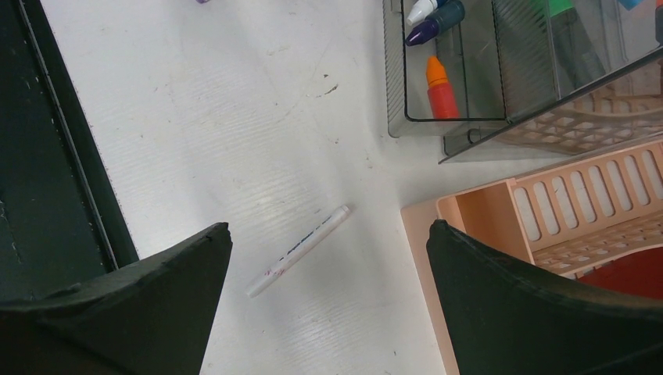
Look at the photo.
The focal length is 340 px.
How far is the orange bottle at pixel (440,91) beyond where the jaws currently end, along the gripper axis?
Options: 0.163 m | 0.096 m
0.163 m

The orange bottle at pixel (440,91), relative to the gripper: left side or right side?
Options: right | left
right

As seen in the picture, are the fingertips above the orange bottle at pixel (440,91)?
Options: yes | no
no

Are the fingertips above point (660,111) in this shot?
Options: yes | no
no

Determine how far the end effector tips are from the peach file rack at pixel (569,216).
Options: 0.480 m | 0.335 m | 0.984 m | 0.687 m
0.335 m

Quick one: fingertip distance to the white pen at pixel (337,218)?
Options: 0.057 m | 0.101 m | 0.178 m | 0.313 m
0.178 m

